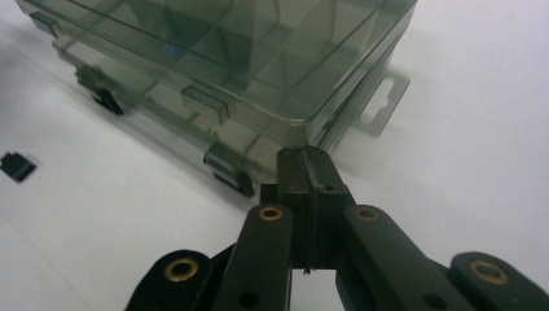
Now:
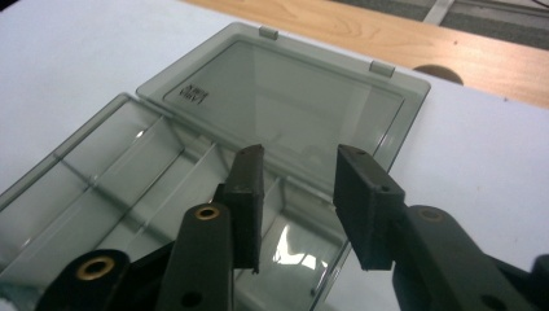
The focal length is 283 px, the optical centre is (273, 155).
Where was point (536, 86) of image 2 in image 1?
out of view
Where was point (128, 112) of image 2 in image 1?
out of view
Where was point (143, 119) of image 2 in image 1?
out of view
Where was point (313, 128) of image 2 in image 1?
out of view
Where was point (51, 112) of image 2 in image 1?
out of view
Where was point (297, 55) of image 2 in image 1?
out of view
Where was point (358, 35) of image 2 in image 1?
out of view
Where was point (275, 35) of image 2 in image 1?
out of view
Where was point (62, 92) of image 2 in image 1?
out of view
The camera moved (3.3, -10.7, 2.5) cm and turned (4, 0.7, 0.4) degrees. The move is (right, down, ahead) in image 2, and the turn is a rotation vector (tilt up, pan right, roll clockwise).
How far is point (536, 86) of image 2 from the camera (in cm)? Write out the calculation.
Match in image 1: out of view, so can't triangulate
Depth by eye ≈ 25.2 cm
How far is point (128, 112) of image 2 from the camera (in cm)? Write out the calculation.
Match in image 1: out of view, so can't triangulate
Depth by eye ≈ 22.5 cm
